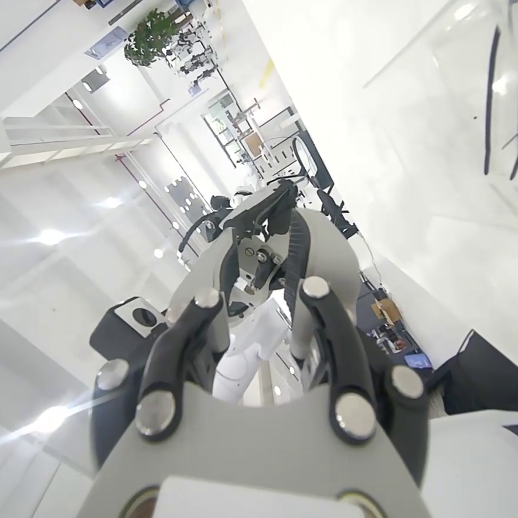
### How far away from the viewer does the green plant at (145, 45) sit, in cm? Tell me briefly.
The green plant at (145, 45) has a depth from the camera of 474.6 cm.

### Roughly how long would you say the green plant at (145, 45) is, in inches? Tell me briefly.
Tip to tip, the green plant at (145, 45) measures about 42.1 in.

